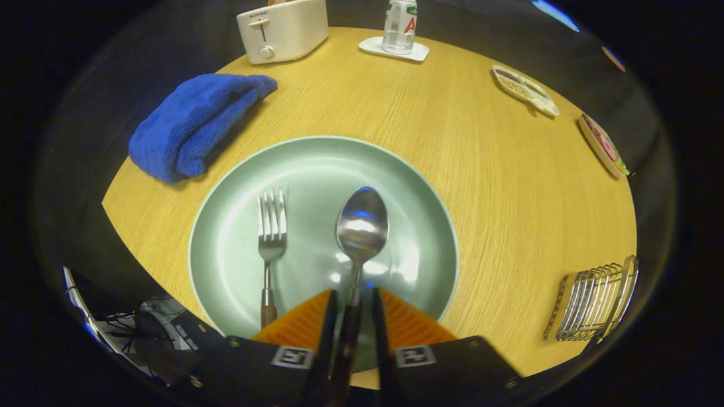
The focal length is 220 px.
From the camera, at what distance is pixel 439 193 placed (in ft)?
0.64

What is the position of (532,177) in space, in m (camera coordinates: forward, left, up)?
(0.211, -0.215, 0.038)

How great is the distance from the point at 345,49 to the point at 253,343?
496 millimetres

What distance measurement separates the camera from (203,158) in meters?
0.17

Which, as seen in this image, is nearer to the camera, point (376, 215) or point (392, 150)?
point (376, 215)

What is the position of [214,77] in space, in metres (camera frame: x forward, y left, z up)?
(0.162, 0.167, 0.168)

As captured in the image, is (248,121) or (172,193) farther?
(248,121)

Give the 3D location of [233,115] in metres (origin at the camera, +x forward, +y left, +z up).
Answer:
(0.174, 0.129, 0.104)

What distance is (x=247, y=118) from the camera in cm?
22.8

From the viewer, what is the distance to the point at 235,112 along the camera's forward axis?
0.575 ft

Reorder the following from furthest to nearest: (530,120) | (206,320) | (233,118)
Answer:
(530,120)
(233,118)
(206,320)

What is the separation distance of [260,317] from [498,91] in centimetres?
51.6

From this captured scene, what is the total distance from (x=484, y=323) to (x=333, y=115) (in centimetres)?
29.1

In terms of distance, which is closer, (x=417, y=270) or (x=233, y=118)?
(x=417, y=270)

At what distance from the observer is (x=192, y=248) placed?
12.8cm

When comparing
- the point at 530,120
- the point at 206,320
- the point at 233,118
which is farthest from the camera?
the point at 530,120

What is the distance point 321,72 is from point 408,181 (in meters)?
0.26

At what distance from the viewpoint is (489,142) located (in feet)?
0.76

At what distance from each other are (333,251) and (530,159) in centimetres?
28.4

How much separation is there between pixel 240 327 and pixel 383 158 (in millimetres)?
190

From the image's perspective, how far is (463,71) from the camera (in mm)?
321

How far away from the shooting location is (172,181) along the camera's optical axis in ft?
0.53

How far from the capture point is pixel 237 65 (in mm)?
303
